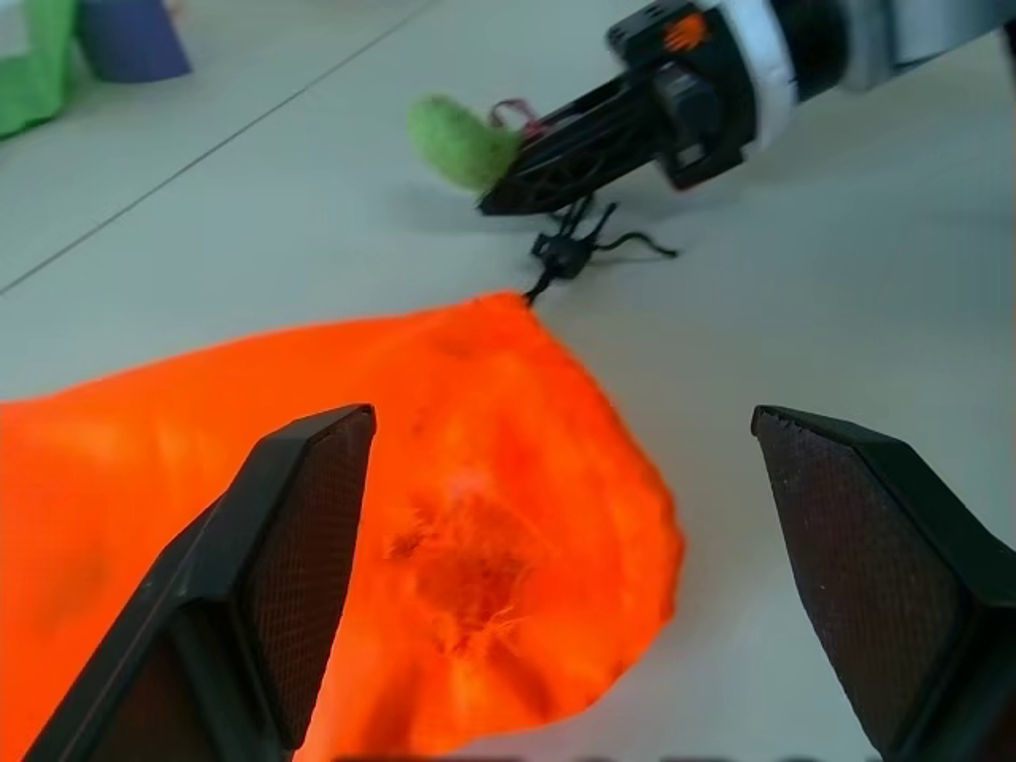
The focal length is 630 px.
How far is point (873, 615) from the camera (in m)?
0.07
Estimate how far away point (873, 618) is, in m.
0.07
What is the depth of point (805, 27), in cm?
20.6
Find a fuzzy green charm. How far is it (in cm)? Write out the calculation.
Location: (470, 151)
Edge pixels: (409, 120), (507, 168)
Size in pixels = sqrt((507 - 409)^2 + (168 - 120)^2) = 109 px
Actual size ≈ 4.0 cm
Distance = focal length * actual size / size in pixels = 630 * 4.0 / 109 = 23.1 cm
